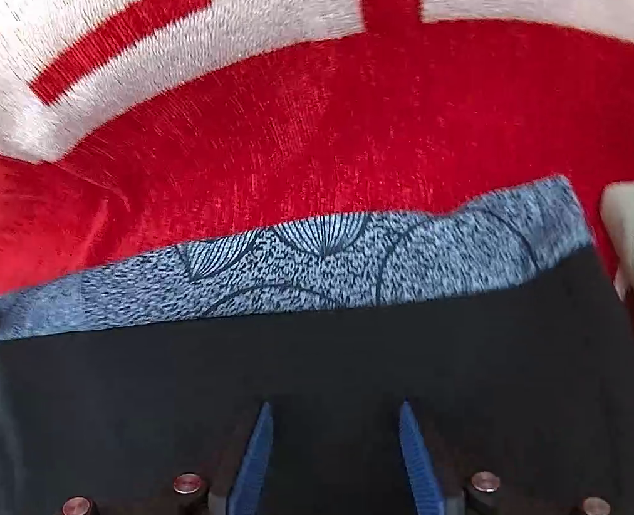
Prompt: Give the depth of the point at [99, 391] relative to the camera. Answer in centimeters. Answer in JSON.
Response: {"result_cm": 15}

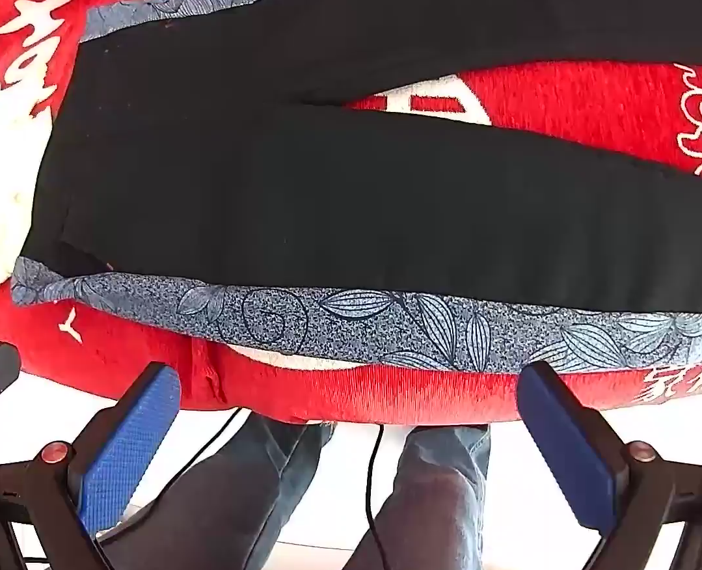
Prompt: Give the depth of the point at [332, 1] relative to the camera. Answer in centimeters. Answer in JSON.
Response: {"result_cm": 28}

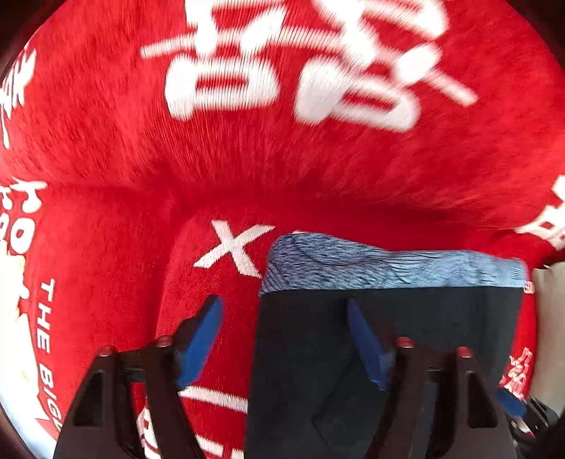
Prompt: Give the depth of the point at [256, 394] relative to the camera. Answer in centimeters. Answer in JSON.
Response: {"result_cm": 11}

